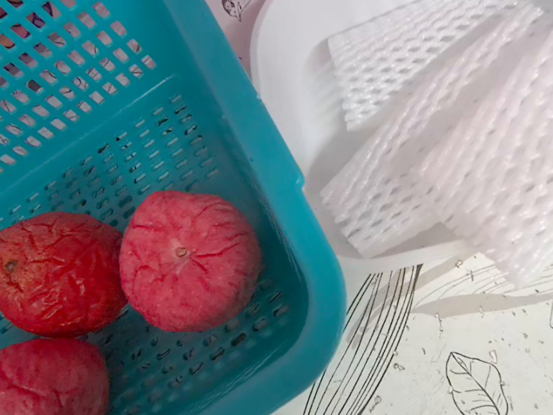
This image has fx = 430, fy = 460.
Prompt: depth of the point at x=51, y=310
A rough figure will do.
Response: 25 cm

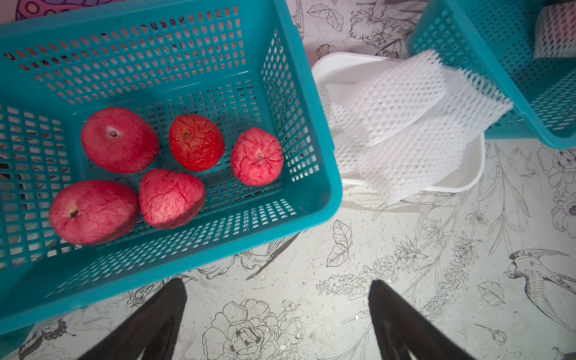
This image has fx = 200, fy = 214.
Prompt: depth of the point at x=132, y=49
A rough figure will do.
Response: 24 cm

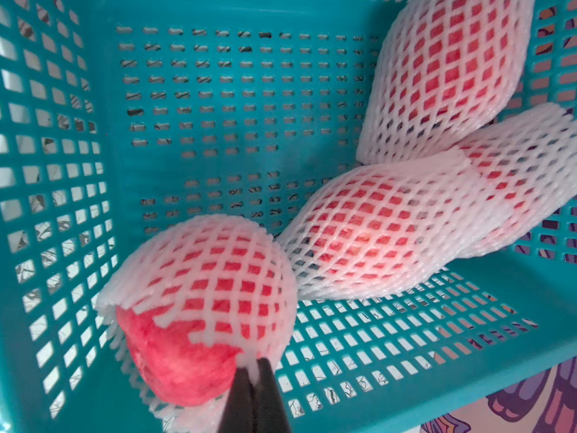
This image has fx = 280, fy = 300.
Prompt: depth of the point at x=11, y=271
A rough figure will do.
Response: 8 cm

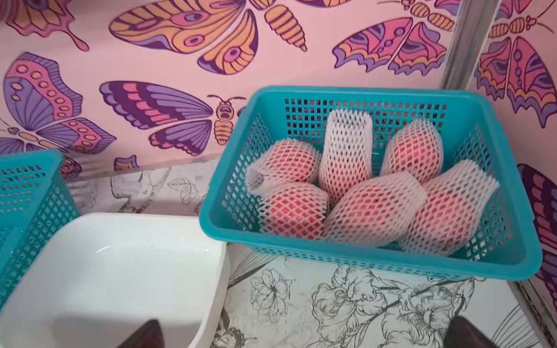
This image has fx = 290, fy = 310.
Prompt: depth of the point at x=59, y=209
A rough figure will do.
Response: 45 cm

